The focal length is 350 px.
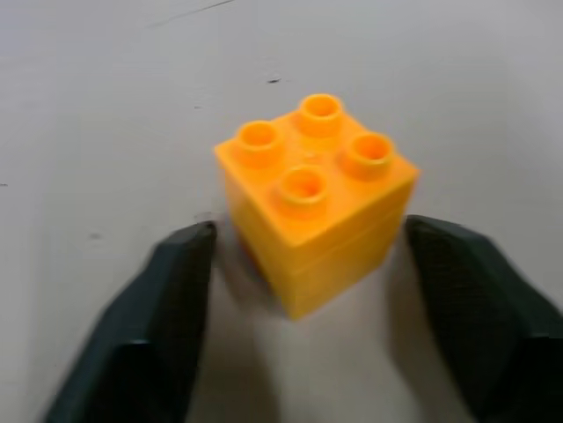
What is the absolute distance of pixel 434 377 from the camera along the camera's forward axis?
78 millimetres

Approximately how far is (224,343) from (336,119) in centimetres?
6.0

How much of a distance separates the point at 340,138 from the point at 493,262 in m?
0.041

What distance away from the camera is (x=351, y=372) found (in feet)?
0.263

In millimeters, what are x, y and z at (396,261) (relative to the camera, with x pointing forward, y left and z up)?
(96, -32, -13)

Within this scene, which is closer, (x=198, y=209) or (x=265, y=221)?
(x=265, y=221)

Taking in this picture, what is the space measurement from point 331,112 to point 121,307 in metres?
0.063

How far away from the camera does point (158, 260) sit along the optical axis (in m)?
0.076

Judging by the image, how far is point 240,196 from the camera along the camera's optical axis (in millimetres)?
79

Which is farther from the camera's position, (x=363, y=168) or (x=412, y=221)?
(x=412, y=221)

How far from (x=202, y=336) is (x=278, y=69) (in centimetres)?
10.7

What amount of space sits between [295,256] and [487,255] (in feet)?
0.130

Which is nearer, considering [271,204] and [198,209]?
[271,204]

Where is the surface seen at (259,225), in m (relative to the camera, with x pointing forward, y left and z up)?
(0.076, 0.005, -0.003)

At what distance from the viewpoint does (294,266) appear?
71 mm

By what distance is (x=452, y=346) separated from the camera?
0.251ft

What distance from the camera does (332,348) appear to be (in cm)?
8.3

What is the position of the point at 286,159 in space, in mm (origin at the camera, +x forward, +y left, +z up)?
(77, -1, 12)

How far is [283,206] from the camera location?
0.225 ft

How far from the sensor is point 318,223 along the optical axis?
0.226 ft

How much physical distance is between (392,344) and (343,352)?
12mm
